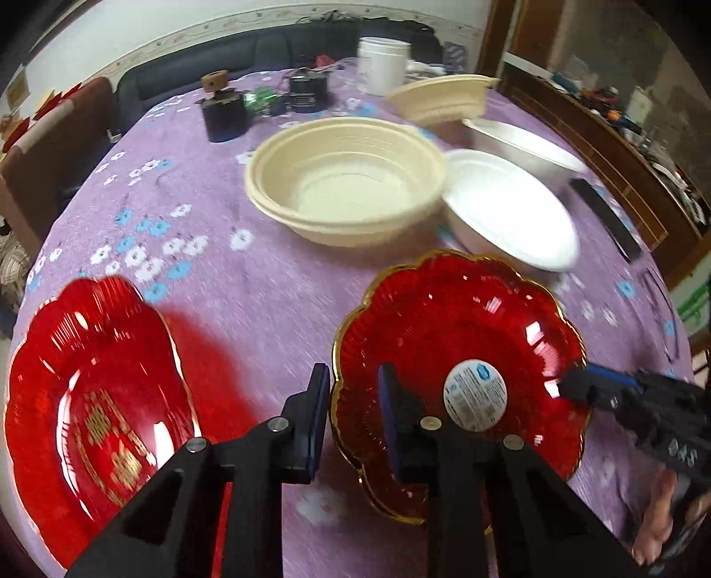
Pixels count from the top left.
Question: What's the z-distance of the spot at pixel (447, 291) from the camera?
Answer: 6.4 inches

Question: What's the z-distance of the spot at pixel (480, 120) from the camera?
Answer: 9.9 inches

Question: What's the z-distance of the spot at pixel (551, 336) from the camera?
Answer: 5.8 inches

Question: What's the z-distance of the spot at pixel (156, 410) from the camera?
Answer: 4.9 inches

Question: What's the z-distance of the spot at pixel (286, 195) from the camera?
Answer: 8.1 inches

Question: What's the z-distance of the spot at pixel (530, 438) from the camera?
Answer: 4.8 inches

